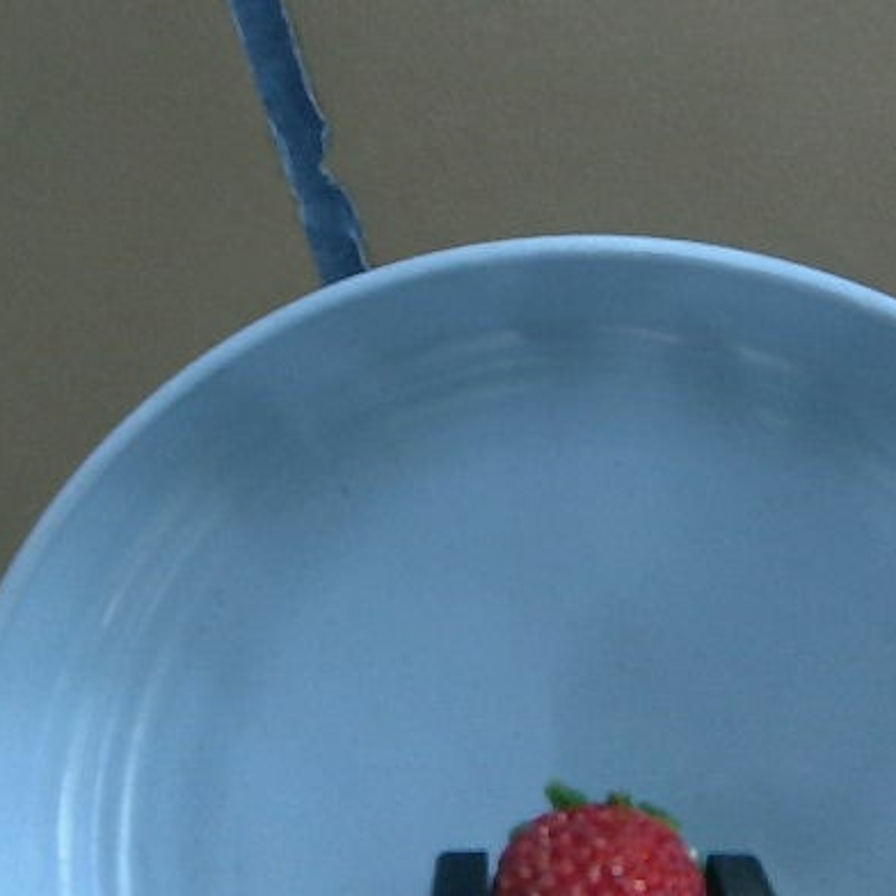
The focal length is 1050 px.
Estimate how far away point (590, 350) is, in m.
0.16
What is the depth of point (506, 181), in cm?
17.5
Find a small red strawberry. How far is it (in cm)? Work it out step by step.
Position in the image: (609, 849)
Edge pixels: (510, 840), (682, 840)
Size in the image = 682 - 510 = 172 px
Actual size ≈ 2.2 cm
Depth = focal length × actual size / size in the image = 1050 × 2.2 / 172 = 13.4 cm
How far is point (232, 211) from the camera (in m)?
0.18
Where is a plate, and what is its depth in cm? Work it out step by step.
Position in the image: (684, 524)
Edge pixels: (580, 238), (580, 782)
Size in the image = 782 - 238 = 544 px
Actual size ≈ 8.4 cm
Depth = focal length × actual size / size in the image = 1050 × 8.4 / 544 = 16.2 cm
